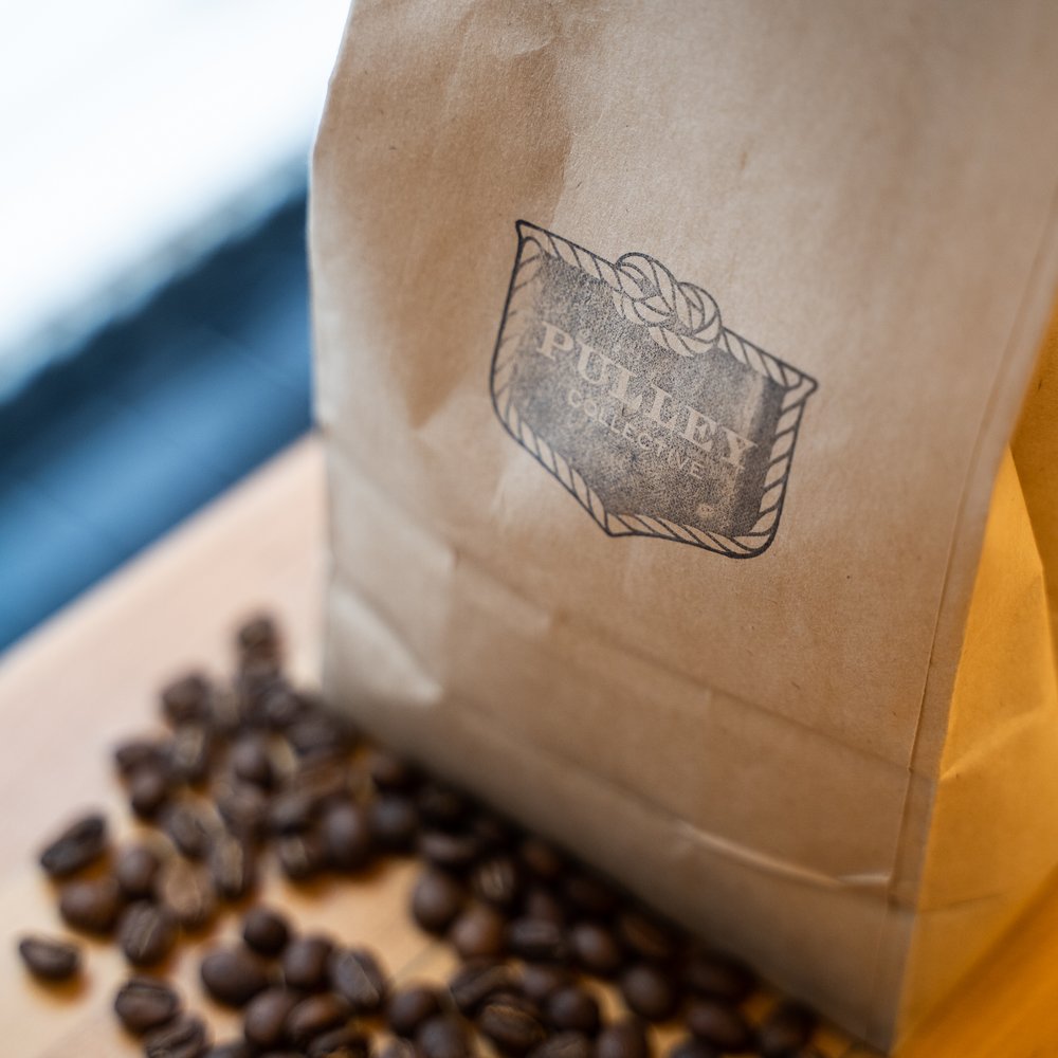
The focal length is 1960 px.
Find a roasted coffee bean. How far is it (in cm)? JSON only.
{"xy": [187, 893], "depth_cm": 30.2}
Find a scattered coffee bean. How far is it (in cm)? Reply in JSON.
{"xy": [233, 976], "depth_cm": 28.9}
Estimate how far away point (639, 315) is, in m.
0.247
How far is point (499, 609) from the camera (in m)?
0.282
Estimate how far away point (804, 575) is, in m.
0.247
